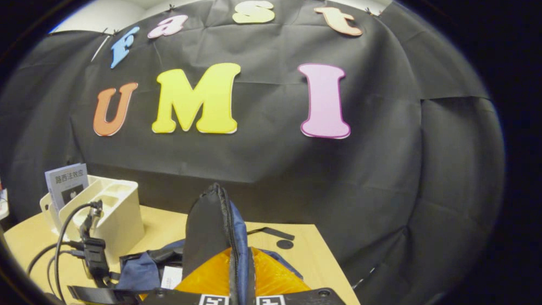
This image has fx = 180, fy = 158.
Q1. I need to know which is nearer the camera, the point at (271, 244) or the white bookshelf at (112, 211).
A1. The white bookshelf at (112, 211)

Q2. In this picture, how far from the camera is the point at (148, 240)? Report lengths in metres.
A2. 0.377 m

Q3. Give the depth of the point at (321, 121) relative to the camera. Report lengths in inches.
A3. 21.3 in

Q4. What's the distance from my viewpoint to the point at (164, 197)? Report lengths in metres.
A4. 0.591 m

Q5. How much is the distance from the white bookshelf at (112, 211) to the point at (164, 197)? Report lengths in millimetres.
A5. 341 mm

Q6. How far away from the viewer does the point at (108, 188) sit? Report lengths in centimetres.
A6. 34.0 cm

